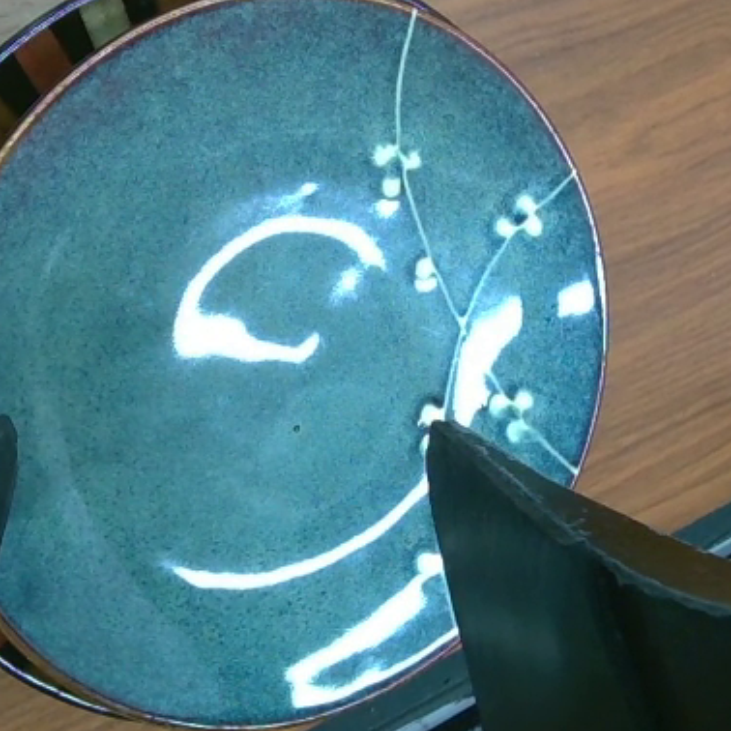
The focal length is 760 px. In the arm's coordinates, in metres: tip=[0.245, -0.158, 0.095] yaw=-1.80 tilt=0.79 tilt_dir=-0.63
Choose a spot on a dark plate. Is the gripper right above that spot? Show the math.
Dark plate: at (285, 234)
Going straight down, the gripper lands at: (141, 370)
Gap right in the image ≈ 0.044 m
Gap up in the image ≈ 0.037 m
Image right, in the arm's axes = (cos(yaw), sin(yaw)) = (cos(-1.80), sin(-1.80)) = (-0.227, -0.974)
Image up, in the arm's axes = (-sin(yaw), cos(yaw)) = (0.974, -0.227)
Move = gap right × image right + gap up × image up = 0.044 × (-0.227, -0.974) + 0.037 × (0.974, -0.227) = (0.026, -0.051) m
New position = tip + move = (0.245, -0.158) + (0.026, -0.051) = (0.271, -0.209) m
Length of the move = √(0.026² + (-0.051)²) = 0.057 m
Lined up (within 0.02 m)? 0.057 ≥ 0.02, so no
